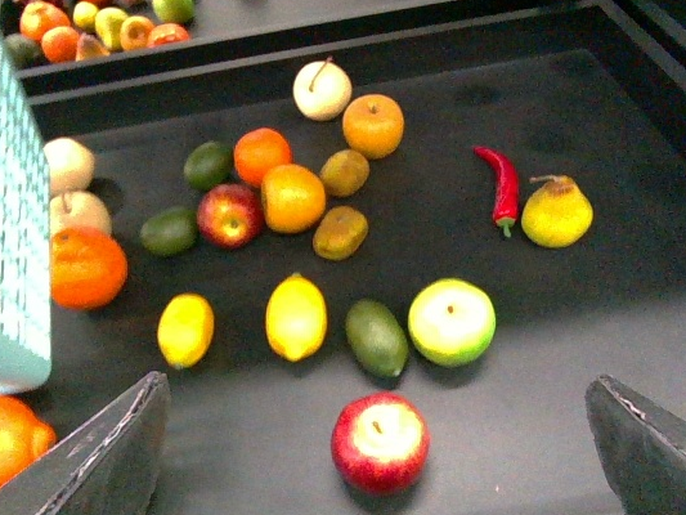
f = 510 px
what is distance of the lemon seen at [295, 317] to the camera
Use meters.
About 0.520 m.
Where along the depth axis is the spot at pixel [570, 92], counting from the camera (meters)?
About 0.833 m.
Along the optical axis, what's the offset from the spot at pixel [79, 206] to the spot at pixel [162, 183] (meters)?
About 0.120 m.
ok so the spot at pixel [220, 276] and the red apple seen at [381, 442], which one is further away from the camera in this shot
The spot at pixel [220, 276].
I need the actual distance from the red apple seen at [381, 442] to the lemon seen at [295, 317], not the on-screen one. Use meters.
About 0.162 m.
